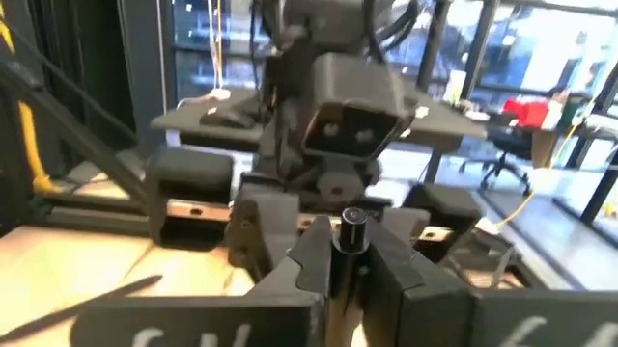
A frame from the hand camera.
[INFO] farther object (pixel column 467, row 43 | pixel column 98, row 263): pixel column 467, row 43
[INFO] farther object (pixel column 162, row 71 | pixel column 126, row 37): pixel column 162, row 71
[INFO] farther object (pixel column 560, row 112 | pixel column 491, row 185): pixel column 491, row 185
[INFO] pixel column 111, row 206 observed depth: 0.47 m
